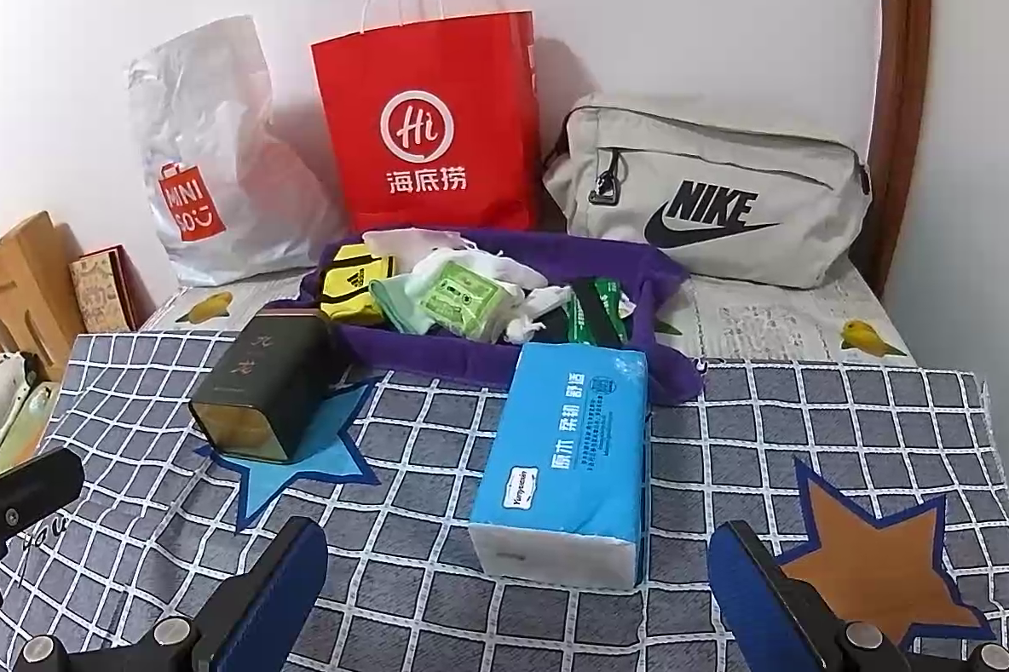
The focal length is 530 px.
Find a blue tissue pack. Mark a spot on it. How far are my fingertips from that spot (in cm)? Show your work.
Where the fingertips would meet: pixel (522, 526), depth ≈ 12.9 cm
Blue tissue pack: pixel (556, 510), depth ≈ 26.2 cm
Forward = object depth - fingertip depth = 26.2 - 12.9 = 13.3 cm
Right of the fingertips ≈ 1.9 cm
Down from the fingertips ≈ 2.9 cm
Distance = √(forward² + right² + down²) = √(13.3² + 1.9² + 2.9²) = 13.7 cm
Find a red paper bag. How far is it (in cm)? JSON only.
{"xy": [433, 118], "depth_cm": 50.9}
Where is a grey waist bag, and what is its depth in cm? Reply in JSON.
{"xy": [736, 199], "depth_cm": 48.4}
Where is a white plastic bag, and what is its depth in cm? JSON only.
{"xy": [239, 207], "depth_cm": 51.4}
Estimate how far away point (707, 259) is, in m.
0.517
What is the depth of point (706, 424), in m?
0.369
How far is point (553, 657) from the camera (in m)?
0.254
